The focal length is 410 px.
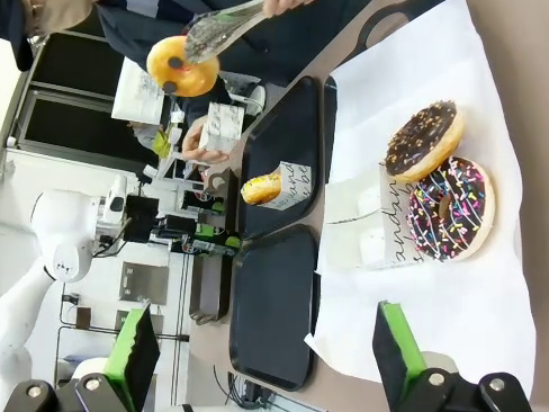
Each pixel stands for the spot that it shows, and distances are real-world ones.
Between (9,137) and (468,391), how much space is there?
432.6 cm

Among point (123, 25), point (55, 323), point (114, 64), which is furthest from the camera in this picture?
point (114, 64)

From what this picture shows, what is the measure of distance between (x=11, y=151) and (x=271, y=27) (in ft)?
12.19

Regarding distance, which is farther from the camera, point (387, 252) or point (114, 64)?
point (114, 64)

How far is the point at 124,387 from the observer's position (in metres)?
0.10

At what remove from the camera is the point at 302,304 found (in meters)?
0.61

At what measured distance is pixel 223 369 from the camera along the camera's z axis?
0.86 meters

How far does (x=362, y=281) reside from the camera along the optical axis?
461mm

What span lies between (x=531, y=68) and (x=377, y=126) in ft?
0.73

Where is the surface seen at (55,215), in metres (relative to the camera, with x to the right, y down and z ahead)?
(-0.399, 0.020, 0.670)

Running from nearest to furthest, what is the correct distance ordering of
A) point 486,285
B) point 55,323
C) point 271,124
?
point 486,285 → point 271,124 → point 55,323

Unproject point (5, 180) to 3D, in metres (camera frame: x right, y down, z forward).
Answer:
(-2.610, -0.232, 3.349)

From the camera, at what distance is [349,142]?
546mm

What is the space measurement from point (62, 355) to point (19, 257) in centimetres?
101.5

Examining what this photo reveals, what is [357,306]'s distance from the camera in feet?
1.51

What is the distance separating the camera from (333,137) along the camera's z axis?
0.61 meters

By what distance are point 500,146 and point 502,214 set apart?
5.8 cm

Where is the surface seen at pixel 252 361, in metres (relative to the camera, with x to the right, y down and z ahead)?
(-0.039, 0.295, 0.732)

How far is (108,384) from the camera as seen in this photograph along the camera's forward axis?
0.09 metres

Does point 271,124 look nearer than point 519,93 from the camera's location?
No

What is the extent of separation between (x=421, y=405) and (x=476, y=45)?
0.36 m

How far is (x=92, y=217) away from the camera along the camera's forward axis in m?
0.69

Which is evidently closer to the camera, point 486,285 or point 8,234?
point 486,285
